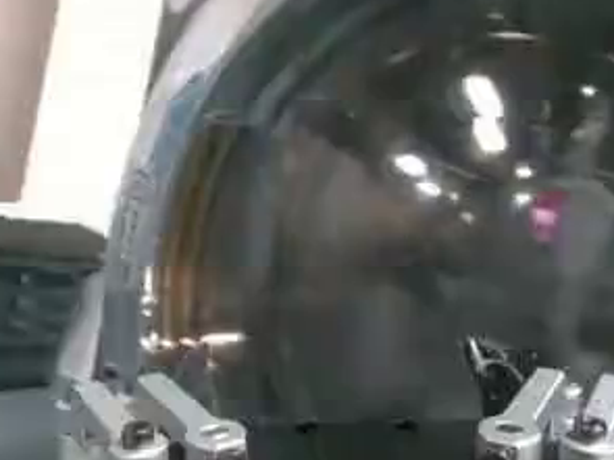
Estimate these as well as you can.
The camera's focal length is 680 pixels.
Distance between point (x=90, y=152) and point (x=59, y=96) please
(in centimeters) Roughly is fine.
Around 26 centimeters
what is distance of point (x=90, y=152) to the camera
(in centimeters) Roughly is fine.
Around 206 centimeters
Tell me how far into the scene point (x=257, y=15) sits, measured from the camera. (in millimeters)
Around 440 millimeters
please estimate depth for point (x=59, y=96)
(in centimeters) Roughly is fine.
Around 216 centimeters
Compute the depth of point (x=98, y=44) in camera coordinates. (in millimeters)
Around 2056 millimeters
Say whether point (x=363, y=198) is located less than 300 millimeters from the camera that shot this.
No
